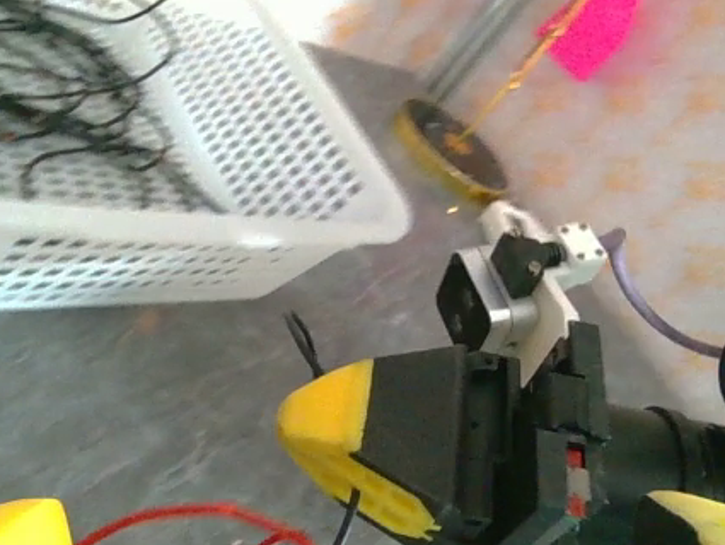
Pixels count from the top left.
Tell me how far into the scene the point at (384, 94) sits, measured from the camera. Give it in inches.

31.3in

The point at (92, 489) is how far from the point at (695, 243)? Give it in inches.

27.0in

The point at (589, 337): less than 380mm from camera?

yes

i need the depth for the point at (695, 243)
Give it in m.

0.753m

